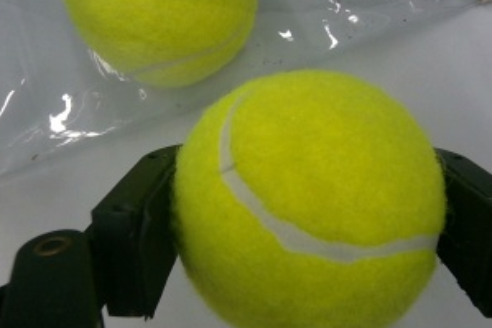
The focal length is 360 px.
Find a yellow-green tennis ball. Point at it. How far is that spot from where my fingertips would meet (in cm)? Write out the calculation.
Where the fingertips would meet: at (299, 168), depth ≈ 11.2 cm
Yellow-green tennis ball: at (162, 4), depth ≈ 10.1 cm
Ahead = object depth − fingertip depth = 10.1 − 11.2 = -1.1 cm
Right of the fingertips ≈ -4.0 cm
Down from the fingertips ≈ -4.7 cm
Total distance = √(ahead² + right² + down²) = √((-1.1)² + (-4.0)² + (-4.7)²) = 6.3 cm
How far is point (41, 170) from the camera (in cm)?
14.9
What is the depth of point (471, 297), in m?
0.075
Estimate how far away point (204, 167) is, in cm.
7.3
